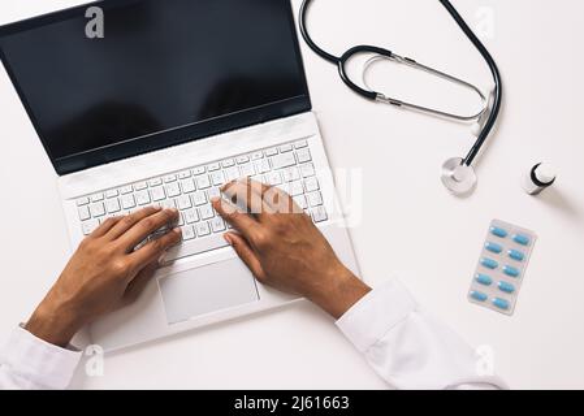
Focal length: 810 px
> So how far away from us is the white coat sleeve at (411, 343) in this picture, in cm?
91.3 cm
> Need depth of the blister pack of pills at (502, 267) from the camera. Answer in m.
0.950 m
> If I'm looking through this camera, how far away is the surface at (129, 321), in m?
0.948 m
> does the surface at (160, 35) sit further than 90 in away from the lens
no
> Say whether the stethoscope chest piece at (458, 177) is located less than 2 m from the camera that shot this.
yes
